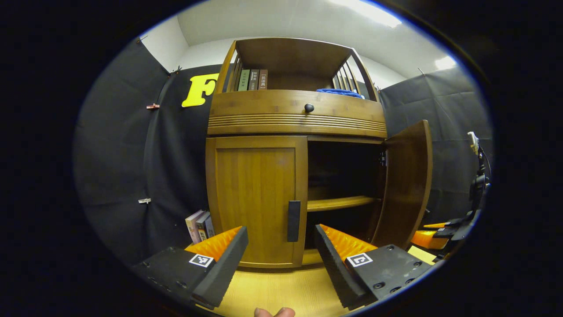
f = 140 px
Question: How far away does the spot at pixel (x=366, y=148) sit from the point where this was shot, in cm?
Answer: Maybe 47.1cm.

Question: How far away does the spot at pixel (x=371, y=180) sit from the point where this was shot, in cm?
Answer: Maybe 43.4cm.

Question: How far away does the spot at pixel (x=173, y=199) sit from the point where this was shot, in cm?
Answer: Maybe 69.3cm.

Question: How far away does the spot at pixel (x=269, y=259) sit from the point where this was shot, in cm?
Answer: Maybe 37.0cm.

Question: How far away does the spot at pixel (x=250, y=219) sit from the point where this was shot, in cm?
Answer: Maybe 36.2cm.

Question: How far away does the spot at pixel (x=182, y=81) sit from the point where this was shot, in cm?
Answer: Maybe 70.8cm.

